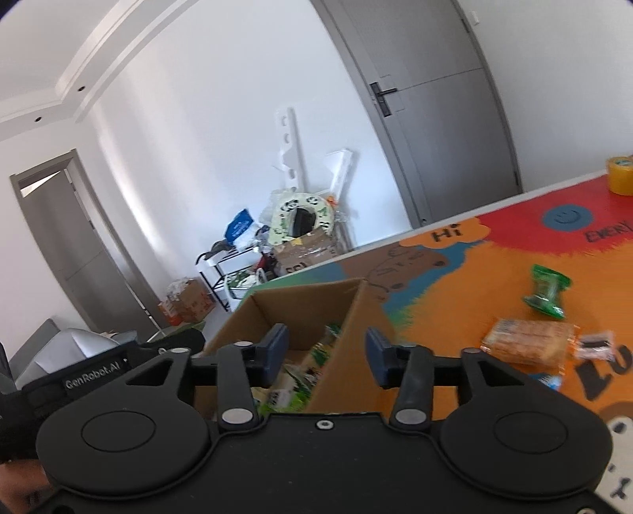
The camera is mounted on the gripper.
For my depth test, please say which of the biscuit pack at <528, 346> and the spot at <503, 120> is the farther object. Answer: the spot at <503, 120>
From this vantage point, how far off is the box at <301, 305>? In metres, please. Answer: roughly 0.32 m
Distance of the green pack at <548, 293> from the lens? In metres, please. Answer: roughly 0.23 m
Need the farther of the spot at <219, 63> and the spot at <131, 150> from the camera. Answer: the spot at <131, 150>
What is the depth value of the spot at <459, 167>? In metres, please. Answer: roughly 1.71 m
